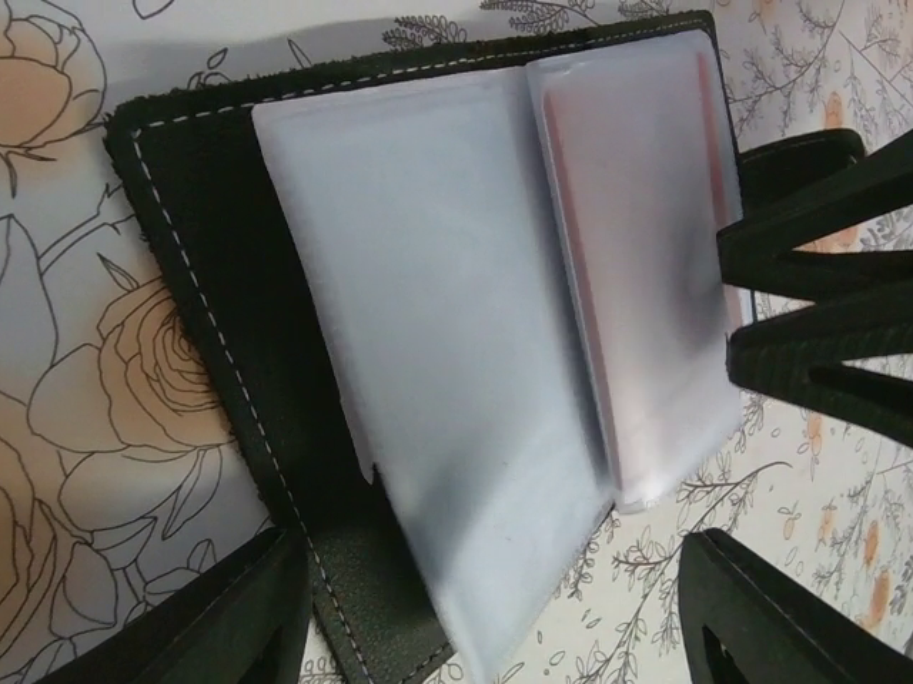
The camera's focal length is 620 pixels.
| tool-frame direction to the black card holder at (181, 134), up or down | up |
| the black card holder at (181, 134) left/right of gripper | left |
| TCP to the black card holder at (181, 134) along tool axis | 0.5 in |
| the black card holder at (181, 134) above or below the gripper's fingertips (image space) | above |
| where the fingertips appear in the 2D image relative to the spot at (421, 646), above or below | above |
